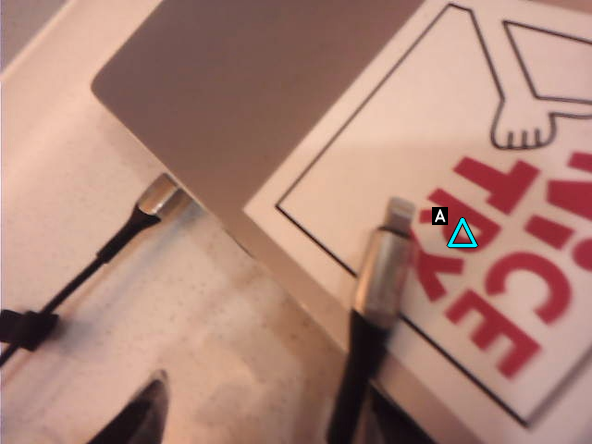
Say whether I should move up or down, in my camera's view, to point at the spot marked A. up
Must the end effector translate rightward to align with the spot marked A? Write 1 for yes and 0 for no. 1
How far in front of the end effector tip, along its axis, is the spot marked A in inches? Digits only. 0.8
